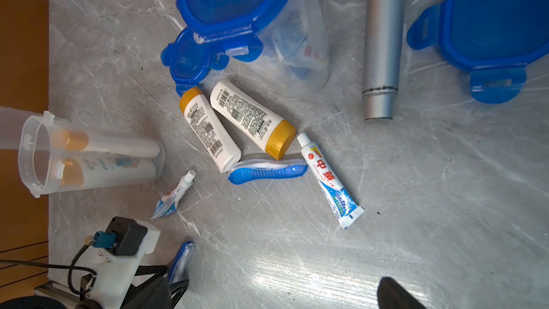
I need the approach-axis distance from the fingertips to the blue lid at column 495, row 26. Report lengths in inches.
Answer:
I'd say 5.6 in.
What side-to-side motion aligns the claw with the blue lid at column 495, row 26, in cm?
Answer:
Roughly 18.0 cm right.
